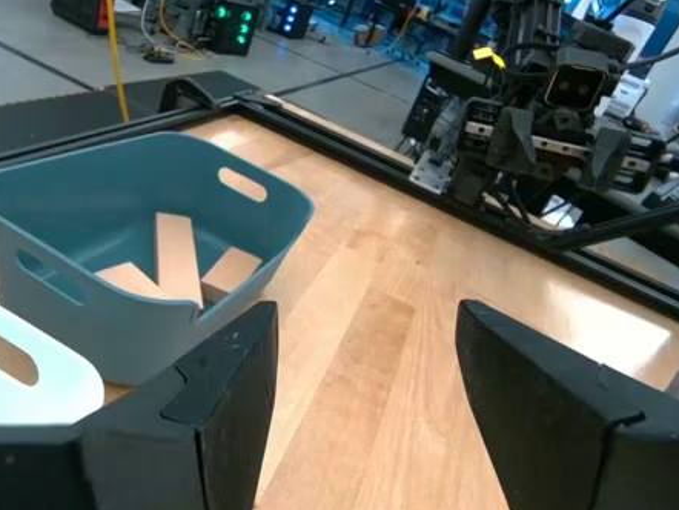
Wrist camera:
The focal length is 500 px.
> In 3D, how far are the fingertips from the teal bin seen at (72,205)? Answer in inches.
About 11.7 inches.
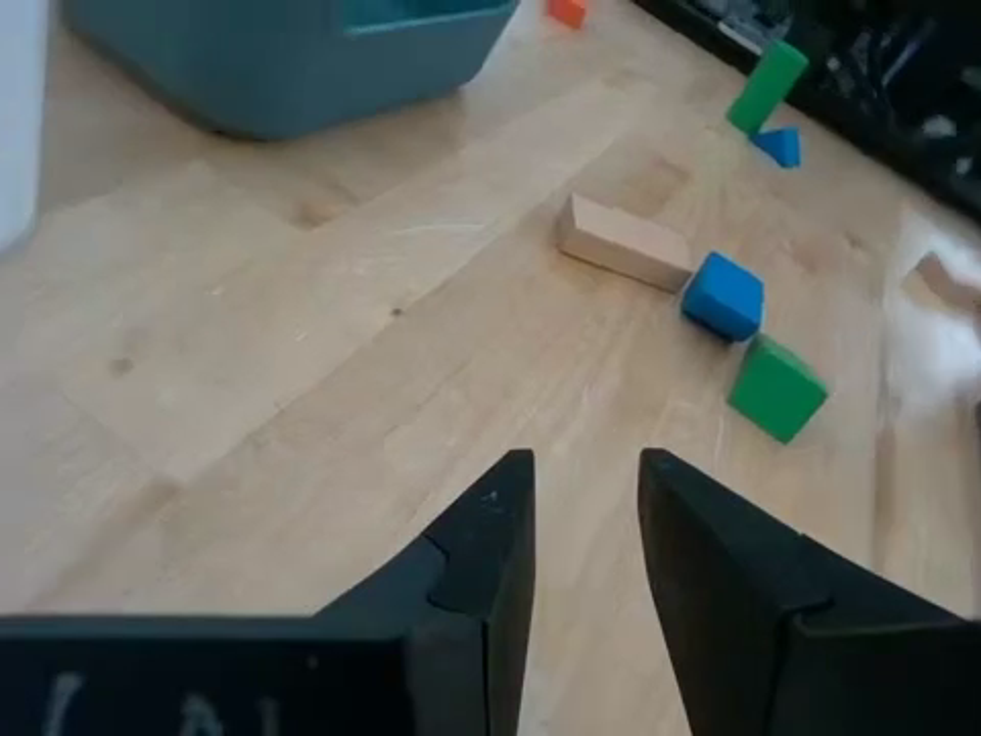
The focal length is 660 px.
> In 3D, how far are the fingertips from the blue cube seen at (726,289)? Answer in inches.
About 8.0 inches.
